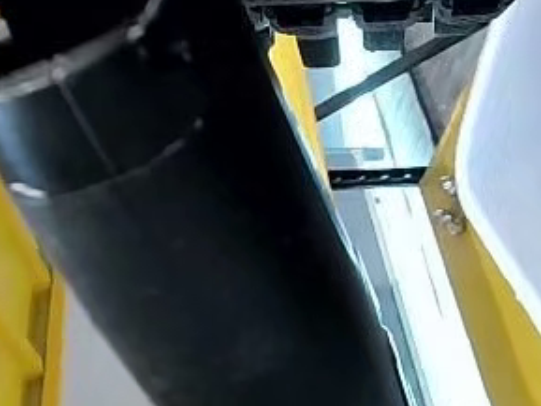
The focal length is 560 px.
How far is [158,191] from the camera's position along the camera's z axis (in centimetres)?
5.8

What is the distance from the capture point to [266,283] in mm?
65

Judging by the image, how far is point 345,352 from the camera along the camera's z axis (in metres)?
0.074

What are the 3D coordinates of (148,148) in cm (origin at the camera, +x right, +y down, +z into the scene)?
(-1.2, -0.5, 5.6)

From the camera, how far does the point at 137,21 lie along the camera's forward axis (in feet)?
0.176

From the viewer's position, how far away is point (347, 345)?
7.3 centimetres

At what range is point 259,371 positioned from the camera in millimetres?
70

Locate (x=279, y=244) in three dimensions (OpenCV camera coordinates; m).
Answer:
(0.001, 0.005, 0.064)

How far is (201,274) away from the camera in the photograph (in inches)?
2.45

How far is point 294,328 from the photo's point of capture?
68 mm

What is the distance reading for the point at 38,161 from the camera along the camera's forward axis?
0.056 meters

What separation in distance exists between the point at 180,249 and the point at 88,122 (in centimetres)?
1.6

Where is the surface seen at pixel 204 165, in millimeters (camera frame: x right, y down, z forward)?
(-7, -4, 58)
